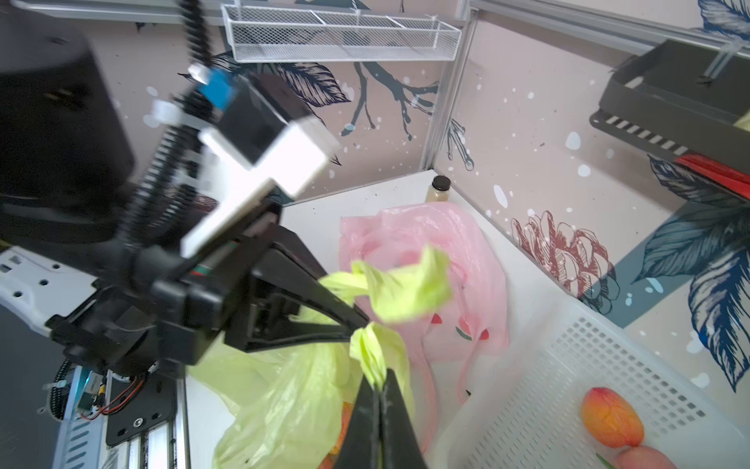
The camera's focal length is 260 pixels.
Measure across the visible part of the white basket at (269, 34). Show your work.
Actual size ≈ 45.3 cm
Edge pixels: (227, 33), (458, 43)
Size in the image = √((458 − 227)² + (43 − 33)²) = 231 px
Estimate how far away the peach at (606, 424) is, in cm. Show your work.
Actual size ≈ 6.5 cm
Edge pixels: (594, 437), (628, 403)
Size in the image = √((628 − 594)² + (437 − 403)²) = 48 px
Depth = focal length × actual size / size in the image = 260 × 6.5 / 48 = 35.2 cm
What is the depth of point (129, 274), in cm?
14.5
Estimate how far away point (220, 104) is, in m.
0.116
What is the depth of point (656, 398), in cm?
38.1
